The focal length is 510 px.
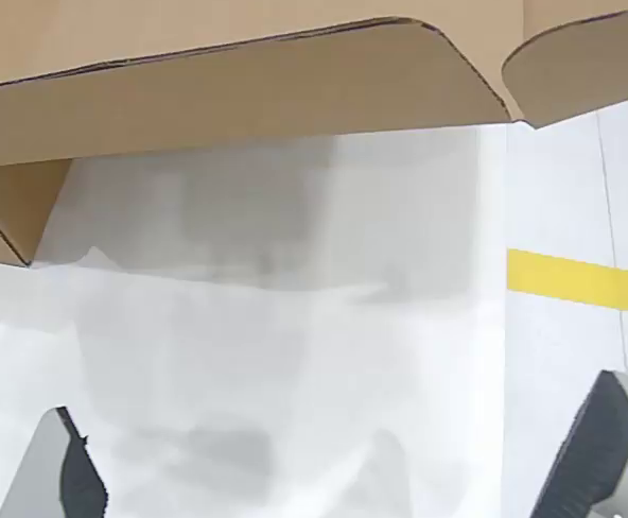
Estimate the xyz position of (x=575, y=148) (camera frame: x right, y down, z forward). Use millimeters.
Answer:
(457, -193, 900)

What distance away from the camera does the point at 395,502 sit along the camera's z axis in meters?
0.22

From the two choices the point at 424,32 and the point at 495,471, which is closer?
the point at 424,32

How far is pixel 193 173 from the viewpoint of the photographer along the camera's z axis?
11.70 inches

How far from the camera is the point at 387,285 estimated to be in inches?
10.64

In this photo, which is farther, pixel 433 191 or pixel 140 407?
pixel 433 191

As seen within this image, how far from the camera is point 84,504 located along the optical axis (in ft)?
0.31

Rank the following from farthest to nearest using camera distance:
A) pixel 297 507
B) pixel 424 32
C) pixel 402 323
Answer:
pixel 402 323 → pixel 297 507 → pixel 424 32

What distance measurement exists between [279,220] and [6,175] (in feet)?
0.41

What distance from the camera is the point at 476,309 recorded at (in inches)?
10.48

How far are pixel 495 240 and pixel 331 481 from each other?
0.536 ft

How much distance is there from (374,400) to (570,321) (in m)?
0.55

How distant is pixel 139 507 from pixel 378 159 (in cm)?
22.2

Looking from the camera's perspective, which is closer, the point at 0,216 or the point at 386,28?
the point at 386,28

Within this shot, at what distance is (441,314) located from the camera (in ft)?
0.87

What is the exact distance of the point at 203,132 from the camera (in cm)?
16.6

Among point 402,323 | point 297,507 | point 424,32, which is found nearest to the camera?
point 424,32

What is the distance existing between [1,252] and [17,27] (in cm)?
17.1

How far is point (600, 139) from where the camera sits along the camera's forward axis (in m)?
0.92

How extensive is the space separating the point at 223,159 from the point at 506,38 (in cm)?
18.0

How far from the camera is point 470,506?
0.22 metres

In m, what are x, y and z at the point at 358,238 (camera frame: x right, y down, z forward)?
(0.023, -0.009, 0.285)

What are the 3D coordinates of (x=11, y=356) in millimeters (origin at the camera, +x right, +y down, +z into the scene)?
(-145, 47, 245)
